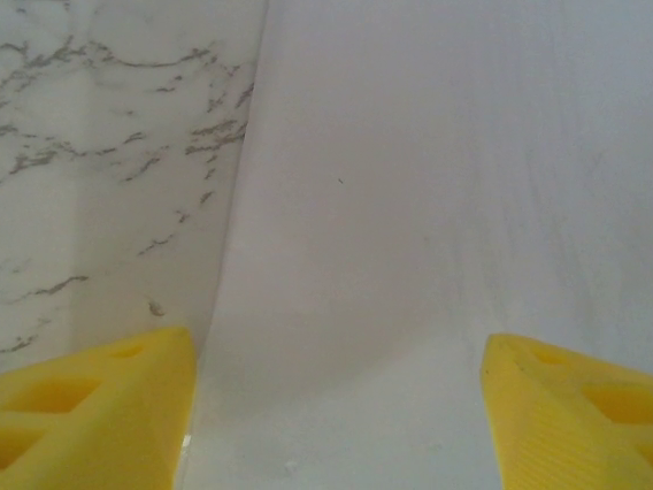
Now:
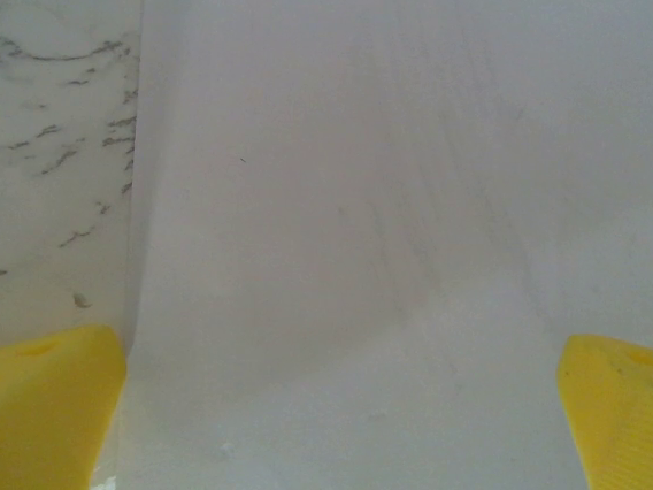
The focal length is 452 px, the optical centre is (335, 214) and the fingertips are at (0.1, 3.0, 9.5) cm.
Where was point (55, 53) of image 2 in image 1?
[145, 60]
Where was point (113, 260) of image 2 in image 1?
[189, 269]
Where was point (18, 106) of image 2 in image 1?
[108, 112]
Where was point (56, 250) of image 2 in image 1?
[135, 257]
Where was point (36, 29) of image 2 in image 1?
[128, 35]
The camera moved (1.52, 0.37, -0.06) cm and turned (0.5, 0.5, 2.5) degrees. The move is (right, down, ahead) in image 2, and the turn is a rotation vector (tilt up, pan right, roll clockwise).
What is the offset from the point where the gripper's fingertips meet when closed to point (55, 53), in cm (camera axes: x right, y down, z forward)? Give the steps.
Match in image 1: (145, 60)
Lens distortion: small
Corrected for the turn = (145, 60) rotated by (-0.5, -0.5, -2.5) degrees = (134, 72)
Parallax in x = 134 - 55 = 79 px
Pixels from centre = 134 - 335 = -201 px
Depth = (focal length * move right - pixels from centre * move ahead) / parallax = (452 * 1.52 - (-201) * (-0.06)) / 79 = (687.04 - 12.06) / 79 = 674.98 / 79 = 8.5 cm
Right of the camera = (x - centre x) * depth / focal length = (55 - 335) * 8.5 / 452 = -5.3 cm
Down from the camera = (y - centre y) * depth / focal length = (53 - 214) * 8.5 / 452 = -3.0 cm
Offset = (right, down, depth) - fingertips = (-5.3, -3.0, 8.5) - (0.1, 3.0, 9.5) = (-5.4, -6.0, -1.0) cm
If I closed now, would that point be between the fingertips? no
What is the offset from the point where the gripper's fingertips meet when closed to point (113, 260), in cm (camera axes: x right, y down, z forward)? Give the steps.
Match in image 1: (189, 269)
Lens distortion: small
Corrected for the turn = (189, 269) rotated by (-0.5, -0.5, -2.5) degrees = (187, 280)
Parallax in x = 187 - 113 = 74 px
Pixels from centre = 187 - 335 = -148 px
Depth = (focal length * move right - pixels from centre * move ahead) / parallax = (452 * 1.52 - (-148) * (-0.06)) / 74 = (687.04 - 8.88) / 74 = 678.16 / 74 = 9.2 cm
Right of the camera = (x - centre x) * depth / focal length = (113 - 335) * 9.2 / 452 = -4.5 cm
Down from the camera = (y - centre y) * depth / focal length = (260 - 214) * 9.2 / 452 = 0.9 cm
Offset = (right, down, depth) - fingertips = (-4.5, 0.9, 9.2) - (0.1, 3.0, 9.5) = (-4.6, -2.1, -0.3) cm
If I closed now, would that point be between the fingertips? no
